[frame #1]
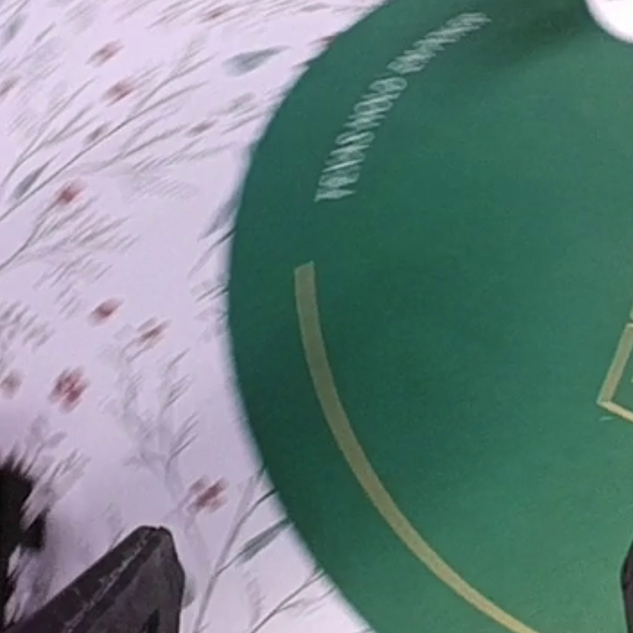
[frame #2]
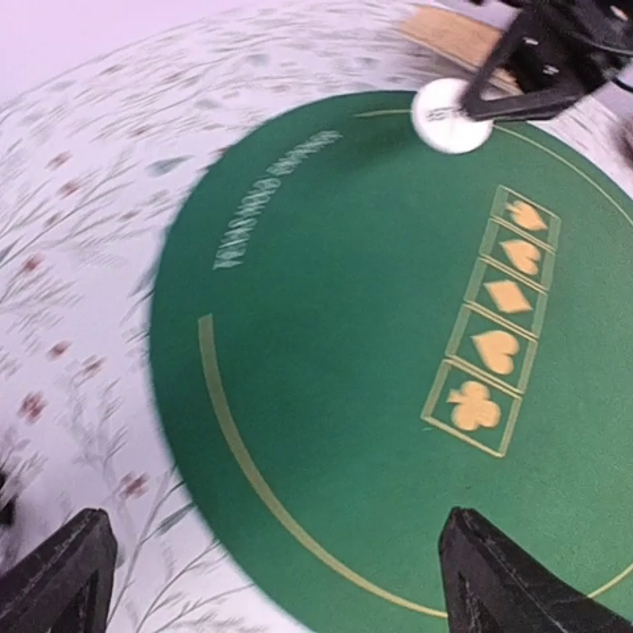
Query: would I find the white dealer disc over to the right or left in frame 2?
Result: Right.
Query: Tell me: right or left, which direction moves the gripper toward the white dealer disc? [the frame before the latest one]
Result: Right.
